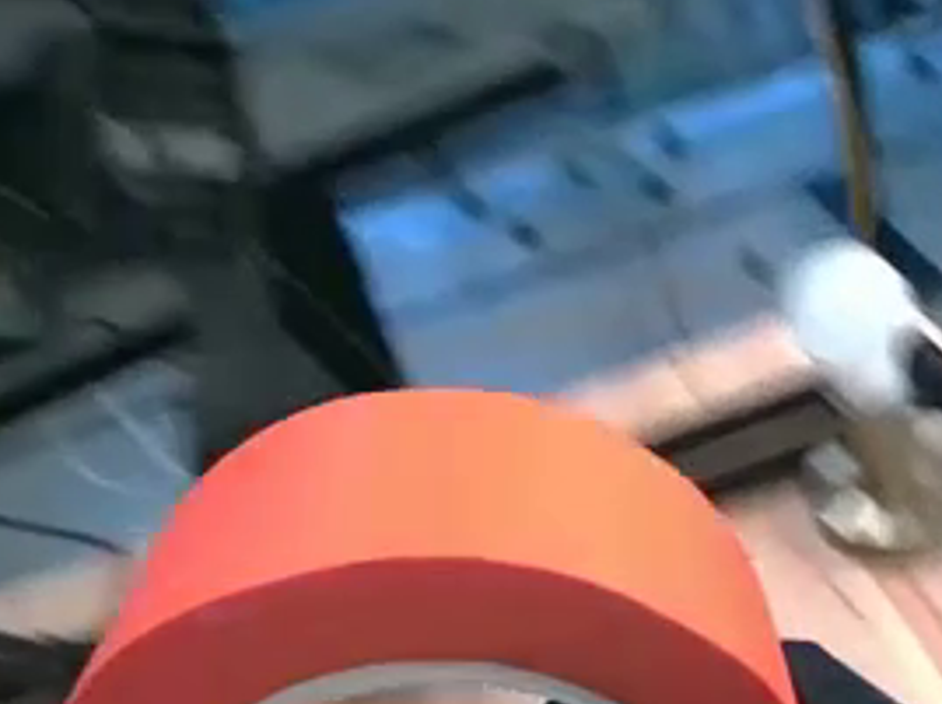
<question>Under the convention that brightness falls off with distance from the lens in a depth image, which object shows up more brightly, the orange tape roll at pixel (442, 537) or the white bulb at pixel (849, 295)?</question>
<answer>The orange tape roll.</answer>
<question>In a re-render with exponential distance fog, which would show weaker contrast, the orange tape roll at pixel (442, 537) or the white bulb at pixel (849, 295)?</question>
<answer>The white bulb.</answer>
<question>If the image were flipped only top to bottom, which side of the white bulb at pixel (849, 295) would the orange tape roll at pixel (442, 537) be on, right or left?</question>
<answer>Left.</answer>
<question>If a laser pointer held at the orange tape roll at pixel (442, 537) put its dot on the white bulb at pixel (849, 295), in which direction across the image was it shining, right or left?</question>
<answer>Right.</answer>
